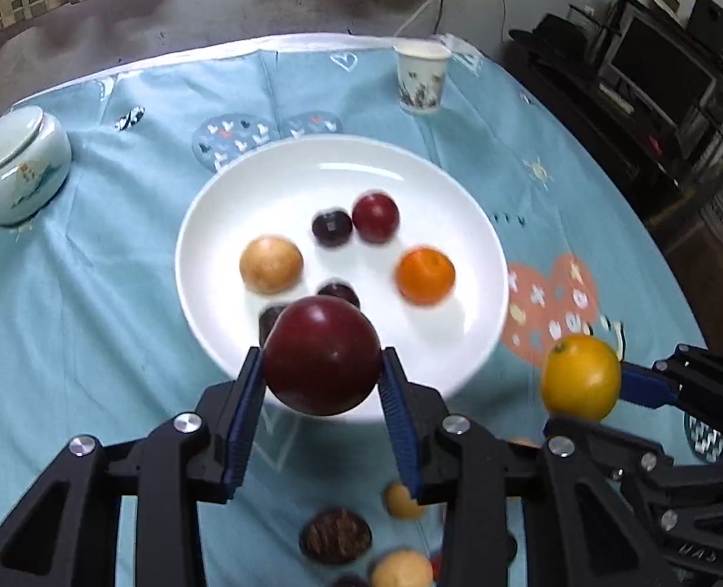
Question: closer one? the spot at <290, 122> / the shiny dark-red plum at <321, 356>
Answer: shiny dark-red plum at <321, 356>

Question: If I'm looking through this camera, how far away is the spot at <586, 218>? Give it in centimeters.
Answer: 36.5

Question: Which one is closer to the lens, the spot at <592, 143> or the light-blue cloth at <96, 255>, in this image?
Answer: light-blue cloth at <96, 255>

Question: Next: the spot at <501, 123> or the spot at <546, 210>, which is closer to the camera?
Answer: spot at <546, 210>

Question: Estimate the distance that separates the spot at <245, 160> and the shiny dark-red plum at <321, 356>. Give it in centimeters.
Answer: 24.2

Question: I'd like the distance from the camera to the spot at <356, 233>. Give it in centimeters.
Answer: 30.1

